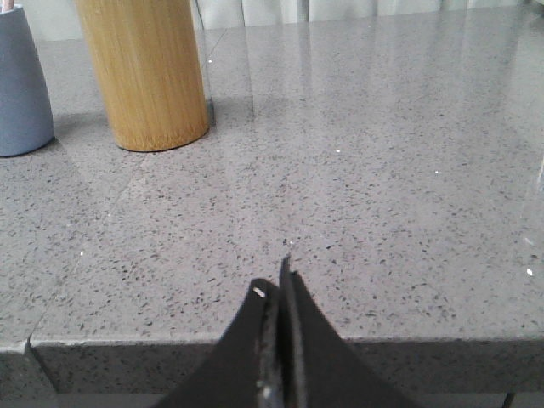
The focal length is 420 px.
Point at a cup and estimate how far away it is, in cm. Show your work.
Location: (25, 105)
Opposite edges: (26, 20), (26, 152)
Apparent size = 152 - 20 = 132 px
True size ≈ 10.3 cm
Depth = focal length * true size / apparent size = 420 * 10.3 / 132 = 32.8 cm
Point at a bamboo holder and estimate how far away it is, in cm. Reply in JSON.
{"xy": [140, 40], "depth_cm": 28.7}
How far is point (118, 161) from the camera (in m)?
0.32
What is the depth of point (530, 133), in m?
0.31
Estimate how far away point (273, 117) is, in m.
0.37
